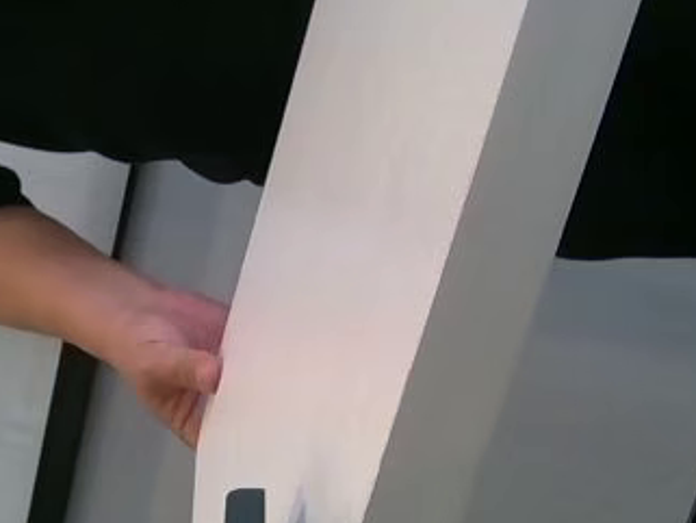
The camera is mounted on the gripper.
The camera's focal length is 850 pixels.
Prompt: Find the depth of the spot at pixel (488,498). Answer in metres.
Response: 1.351 m

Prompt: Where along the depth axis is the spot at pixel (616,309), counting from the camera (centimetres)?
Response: 133.1 cm

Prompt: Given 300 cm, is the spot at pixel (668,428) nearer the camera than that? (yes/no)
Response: yes

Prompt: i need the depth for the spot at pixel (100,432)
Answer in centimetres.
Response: 122.2 cm

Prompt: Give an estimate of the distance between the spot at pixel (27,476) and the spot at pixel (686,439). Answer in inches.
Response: 40.4 in

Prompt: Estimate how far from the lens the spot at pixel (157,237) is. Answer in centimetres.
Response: 118.8 cm

